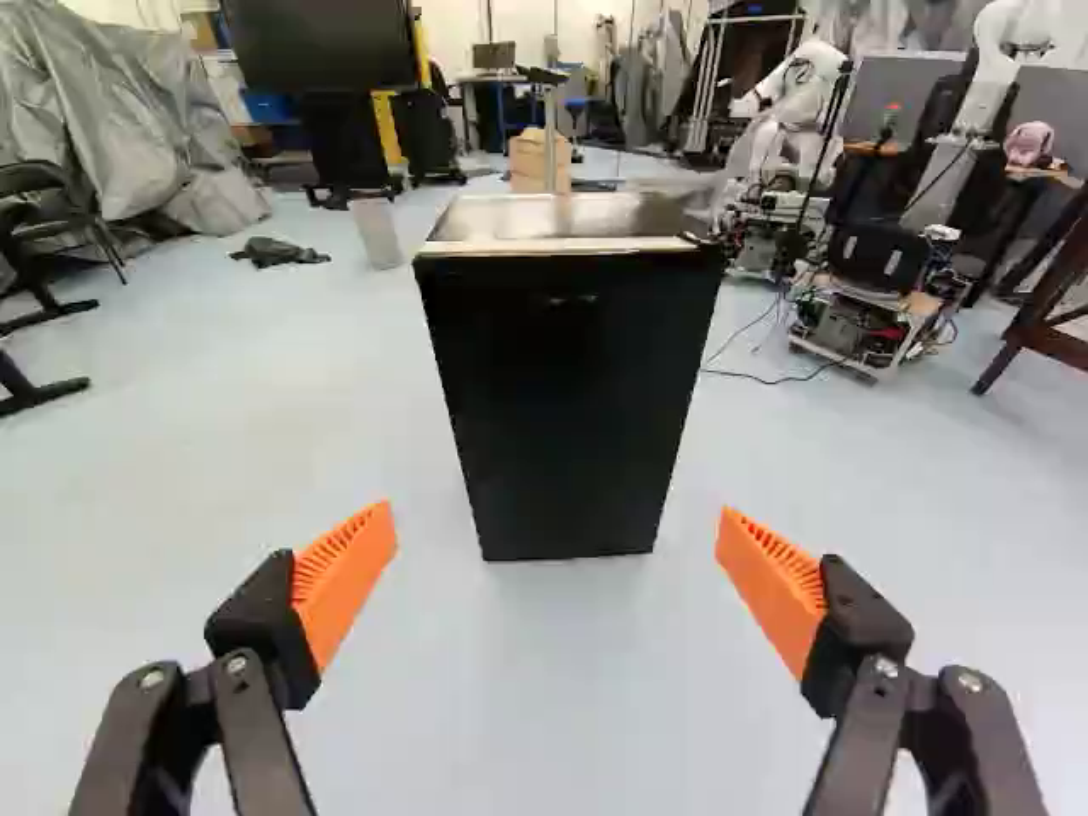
The fridge has a depth from the camera of 2.4 feet.
The pale bin has a depth from the camera of 8.6 feet.
The width across the fridge works out to 1.5 feet.
The longest measurement of the fridge is around 2.8 feet.
